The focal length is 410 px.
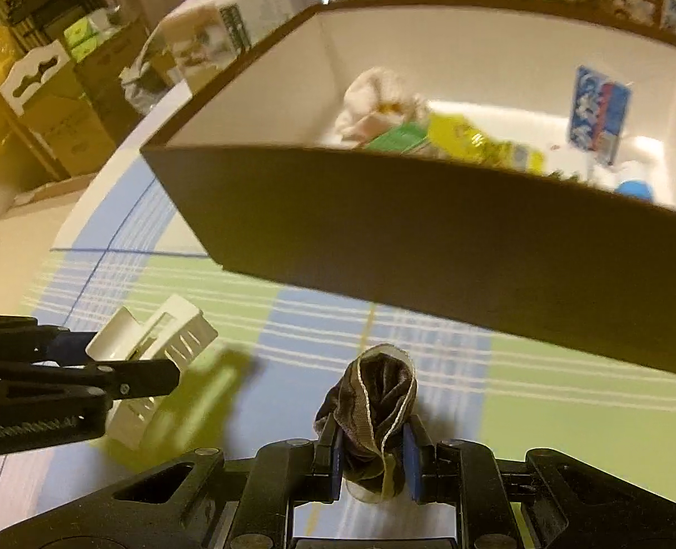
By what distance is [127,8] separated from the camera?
136.4 cm

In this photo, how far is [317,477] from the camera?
0.290 ft

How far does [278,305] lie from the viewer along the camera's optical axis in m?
0.28

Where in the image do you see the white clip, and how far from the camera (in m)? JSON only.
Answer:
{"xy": [174, 330], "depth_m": 0.217}

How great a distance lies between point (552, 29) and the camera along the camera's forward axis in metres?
0.27

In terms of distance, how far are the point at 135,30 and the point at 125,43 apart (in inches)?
3.20

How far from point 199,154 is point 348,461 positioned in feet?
0.55

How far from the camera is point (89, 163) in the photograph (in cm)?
108.9

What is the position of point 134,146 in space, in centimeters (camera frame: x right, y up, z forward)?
(-27.7, 18.0, 50.2)

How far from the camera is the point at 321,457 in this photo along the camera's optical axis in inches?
3.76

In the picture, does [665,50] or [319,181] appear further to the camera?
[665,50]

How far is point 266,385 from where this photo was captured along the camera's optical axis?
0.804 ft

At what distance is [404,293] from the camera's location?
23.8 centimetres

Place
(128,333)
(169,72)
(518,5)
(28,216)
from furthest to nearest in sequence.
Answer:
(28,216) > (169,72) > (518,5) > (128,333)

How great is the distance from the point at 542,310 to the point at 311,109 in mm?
294

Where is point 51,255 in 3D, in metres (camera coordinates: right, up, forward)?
(-0.341, 0.034, 0.411)

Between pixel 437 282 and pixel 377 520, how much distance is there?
0.13 metres

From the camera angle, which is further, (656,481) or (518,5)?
(518,5)
